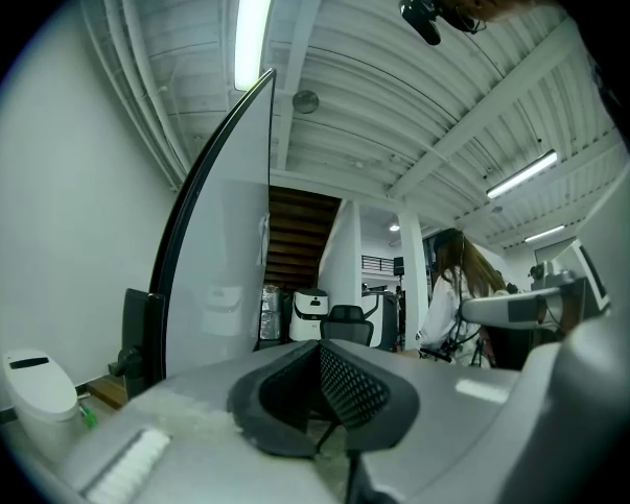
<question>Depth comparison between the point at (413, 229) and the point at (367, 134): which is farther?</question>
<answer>the point at (413, 229)</answer>
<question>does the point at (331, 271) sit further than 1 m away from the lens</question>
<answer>yes</answer>
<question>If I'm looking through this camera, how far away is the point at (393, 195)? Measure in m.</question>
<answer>about 2.11 m</answer>
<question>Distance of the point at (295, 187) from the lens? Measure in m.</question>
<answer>about 1.98 m</answer>
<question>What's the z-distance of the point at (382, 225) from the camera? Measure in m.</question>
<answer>about 3.33 m</answer>
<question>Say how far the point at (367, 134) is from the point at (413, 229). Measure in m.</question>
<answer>about 1.43 m</answer>
